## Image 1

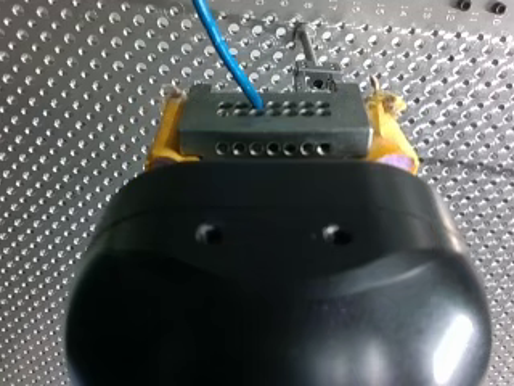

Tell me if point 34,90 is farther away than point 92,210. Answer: no
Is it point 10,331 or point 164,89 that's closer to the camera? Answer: point 164,89
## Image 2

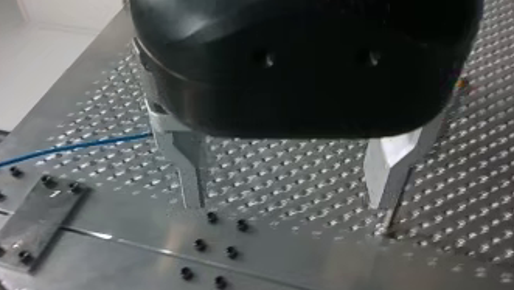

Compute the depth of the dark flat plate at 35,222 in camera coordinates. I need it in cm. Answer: 43.4 cm
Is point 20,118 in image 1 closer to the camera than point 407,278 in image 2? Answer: no
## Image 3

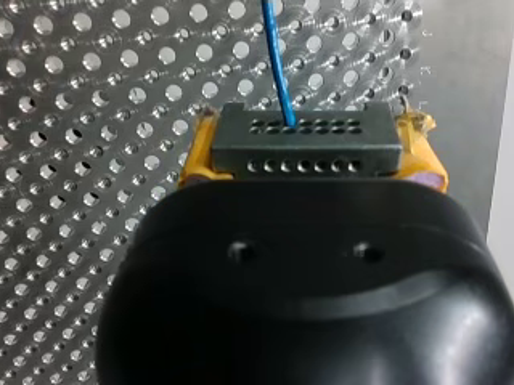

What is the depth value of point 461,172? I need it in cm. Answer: 30.5 cm
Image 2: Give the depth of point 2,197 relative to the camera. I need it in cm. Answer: 45.9 cm
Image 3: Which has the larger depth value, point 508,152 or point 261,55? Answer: point 508,152
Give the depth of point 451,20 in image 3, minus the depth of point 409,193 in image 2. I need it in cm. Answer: -19.4 cm
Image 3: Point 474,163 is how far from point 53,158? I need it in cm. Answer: 25.9 cm
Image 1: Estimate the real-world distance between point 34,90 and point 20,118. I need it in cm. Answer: 3.4 cm
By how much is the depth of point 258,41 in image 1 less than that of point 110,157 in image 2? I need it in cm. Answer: 7.6 cm
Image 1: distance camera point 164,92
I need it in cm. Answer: 44.3 cm
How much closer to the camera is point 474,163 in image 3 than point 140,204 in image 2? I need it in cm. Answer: 14.9 cm
